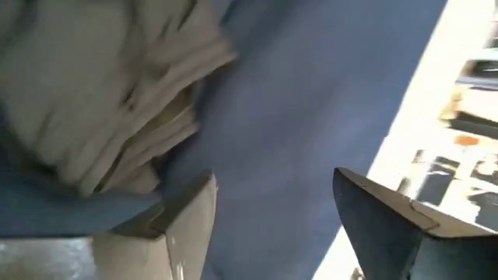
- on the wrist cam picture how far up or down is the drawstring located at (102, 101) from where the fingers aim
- Up by 1.4 centimeters.
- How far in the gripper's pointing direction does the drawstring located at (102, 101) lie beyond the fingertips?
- Approximately 10.7 centimeters.
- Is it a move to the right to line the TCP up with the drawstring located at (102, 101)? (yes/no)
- No.
